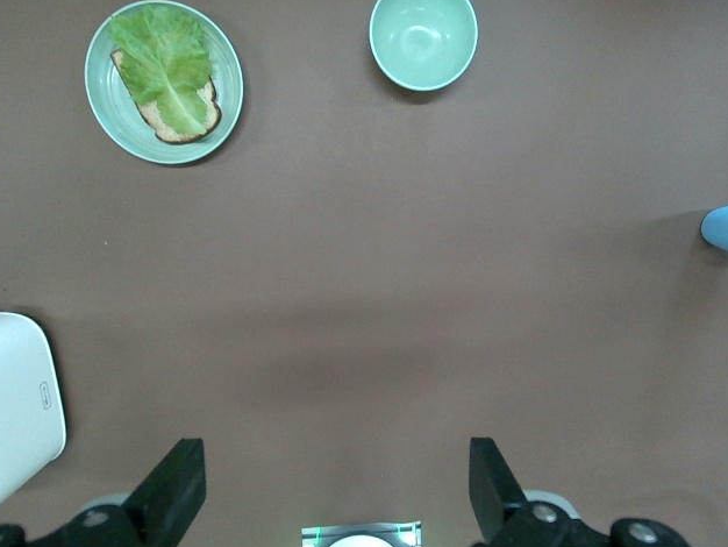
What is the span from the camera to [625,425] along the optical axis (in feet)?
2.37

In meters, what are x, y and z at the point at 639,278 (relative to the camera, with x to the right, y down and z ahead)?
(0.419, 0.008, 0.680)

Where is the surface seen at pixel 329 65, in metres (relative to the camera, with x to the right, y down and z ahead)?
(-0.046, -0.279, 0.607)

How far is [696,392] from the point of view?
0.72m

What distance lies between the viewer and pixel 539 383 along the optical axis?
702 millimetres

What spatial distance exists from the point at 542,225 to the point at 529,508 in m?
0.61

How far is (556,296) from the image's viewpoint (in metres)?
0.68

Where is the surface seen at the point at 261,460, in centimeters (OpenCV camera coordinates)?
(-16.2, 29.3, 70.3)

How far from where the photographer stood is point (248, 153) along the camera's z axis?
0.62 meters

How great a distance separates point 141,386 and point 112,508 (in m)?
0.64

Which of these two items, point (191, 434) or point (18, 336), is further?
point (191, 434)

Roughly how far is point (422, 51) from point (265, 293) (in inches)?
15.60

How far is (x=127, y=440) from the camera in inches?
27.07

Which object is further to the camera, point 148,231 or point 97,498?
point 97,498

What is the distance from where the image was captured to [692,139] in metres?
0.65

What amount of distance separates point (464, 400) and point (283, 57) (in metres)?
0.56

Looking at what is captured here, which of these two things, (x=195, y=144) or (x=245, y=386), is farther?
(x=245, y=386)

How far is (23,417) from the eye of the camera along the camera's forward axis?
1.925 ft

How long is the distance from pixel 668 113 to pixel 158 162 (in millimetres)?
713

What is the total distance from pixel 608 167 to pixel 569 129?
8.1 cm

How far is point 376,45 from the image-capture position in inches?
22.55
